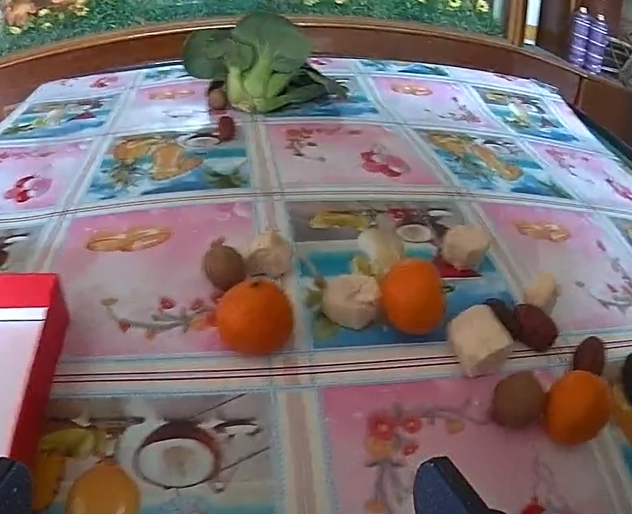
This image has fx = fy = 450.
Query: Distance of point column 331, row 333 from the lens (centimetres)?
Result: 21.3 centimetres.
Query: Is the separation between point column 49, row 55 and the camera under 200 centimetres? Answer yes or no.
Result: yes
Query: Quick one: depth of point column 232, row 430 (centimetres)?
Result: I'd estimate 16.6 centimetres.
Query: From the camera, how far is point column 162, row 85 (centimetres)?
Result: Close to 52.1 centimetres.
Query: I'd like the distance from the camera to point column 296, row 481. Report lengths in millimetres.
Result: Around 151 millimetres.
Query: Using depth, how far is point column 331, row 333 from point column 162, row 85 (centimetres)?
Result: 44.4 centimetres or so.
